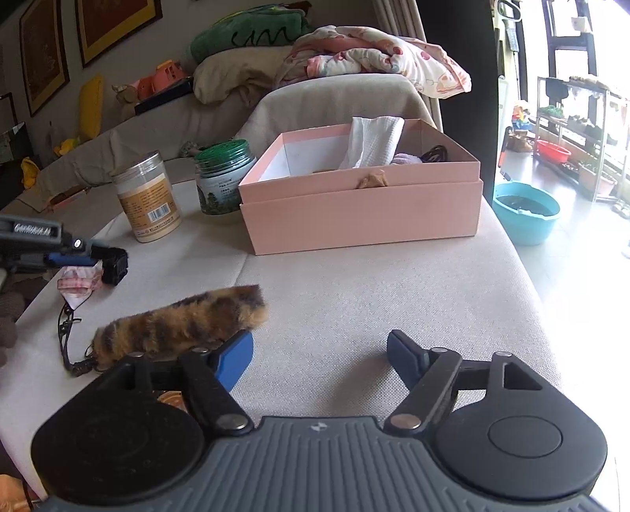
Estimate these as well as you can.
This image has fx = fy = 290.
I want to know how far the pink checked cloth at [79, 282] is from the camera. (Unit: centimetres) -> About 25.0 cm.
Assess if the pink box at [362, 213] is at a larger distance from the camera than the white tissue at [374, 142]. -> nope
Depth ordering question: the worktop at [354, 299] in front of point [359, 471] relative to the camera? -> nope
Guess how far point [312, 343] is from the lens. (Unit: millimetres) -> Point [312, 343] sits about 179 mm away.
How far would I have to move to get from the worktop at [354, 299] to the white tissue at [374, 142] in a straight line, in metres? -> approx 0.221 m
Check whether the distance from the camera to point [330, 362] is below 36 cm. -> yep
